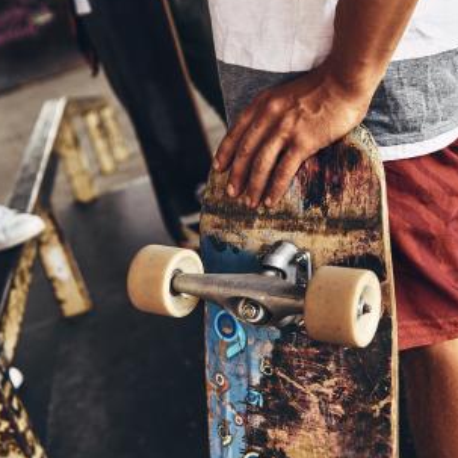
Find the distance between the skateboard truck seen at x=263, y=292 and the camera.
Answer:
0.925 m or so.
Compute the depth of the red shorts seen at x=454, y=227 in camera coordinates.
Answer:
Looks like 1.034 m.
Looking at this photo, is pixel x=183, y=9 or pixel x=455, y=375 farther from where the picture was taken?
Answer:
Pixel x=183, y=9, by depth.
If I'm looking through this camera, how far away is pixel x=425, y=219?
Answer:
Pixel x=425, y=219 sits about 1.011 m away.
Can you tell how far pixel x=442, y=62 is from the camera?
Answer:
Roughly 0.985 m.
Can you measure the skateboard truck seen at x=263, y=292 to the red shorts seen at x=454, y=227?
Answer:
My estimate is 0.245 m.
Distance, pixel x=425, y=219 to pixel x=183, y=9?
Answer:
Estimated: 0.928 m.
